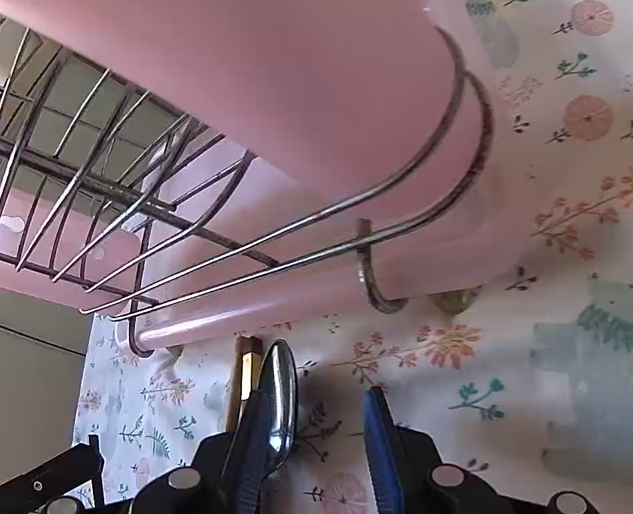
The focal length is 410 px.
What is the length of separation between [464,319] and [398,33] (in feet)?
0.319

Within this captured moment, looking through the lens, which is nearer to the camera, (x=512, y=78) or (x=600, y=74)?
(x=600, y=74)

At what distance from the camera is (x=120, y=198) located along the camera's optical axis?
0.107m

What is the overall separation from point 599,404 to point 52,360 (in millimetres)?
893

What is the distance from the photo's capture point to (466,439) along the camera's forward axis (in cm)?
11.5

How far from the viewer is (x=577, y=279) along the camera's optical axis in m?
0.111

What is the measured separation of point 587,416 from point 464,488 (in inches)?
2.07

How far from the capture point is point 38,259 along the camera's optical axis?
19.1 cm

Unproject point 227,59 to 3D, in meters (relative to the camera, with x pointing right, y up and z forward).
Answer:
(-0.016, 0.036, 0.067)

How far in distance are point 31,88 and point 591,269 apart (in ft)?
3.616

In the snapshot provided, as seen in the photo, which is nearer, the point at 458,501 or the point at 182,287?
the point at 458,501

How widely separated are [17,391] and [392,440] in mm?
843

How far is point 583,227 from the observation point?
112 mm

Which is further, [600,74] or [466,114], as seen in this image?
[600,74]

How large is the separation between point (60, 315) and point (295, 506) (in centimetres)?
80.3

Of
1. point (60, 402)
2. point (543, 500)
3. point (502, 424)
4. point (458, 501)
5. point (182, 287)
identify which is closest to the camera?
point (458, 501)

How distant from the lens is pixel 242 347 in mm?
195

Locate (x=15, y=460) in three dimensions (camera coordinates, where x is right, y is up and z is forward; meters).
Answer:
(-0.602, -0.383, 0.580)

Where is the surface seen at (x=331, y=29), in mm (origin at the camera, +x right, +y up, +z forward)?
(3, 41, 66)

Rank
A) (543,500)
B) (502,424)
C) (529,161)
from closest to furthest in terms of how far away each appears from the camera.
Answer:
(543,500), (502,424), (529,161)

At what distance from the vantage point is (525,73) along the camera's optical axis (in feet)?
0.487

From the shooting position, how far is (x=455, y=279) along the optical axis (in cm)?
11.4

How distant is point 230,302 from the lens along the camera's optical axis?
0.556ft
